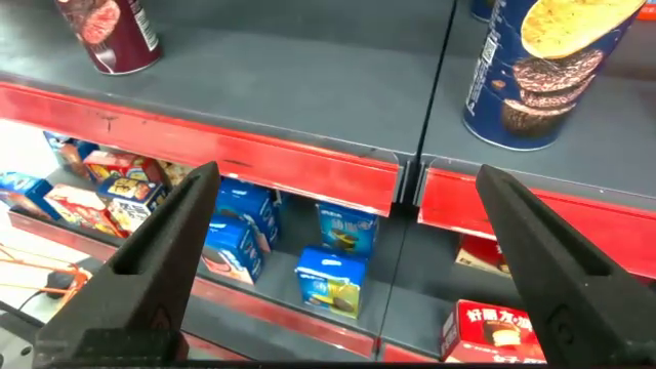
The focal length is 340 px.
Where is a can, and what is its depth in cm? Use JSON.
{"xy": [551, 39], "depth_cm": 17.1}
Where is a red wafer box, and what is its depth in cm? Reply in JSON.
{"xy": [108, 164], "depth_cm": 70.7}
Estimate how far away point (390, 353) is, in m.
0.522
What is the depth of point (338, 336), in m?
0.551
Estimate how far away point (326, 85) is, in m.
0.295
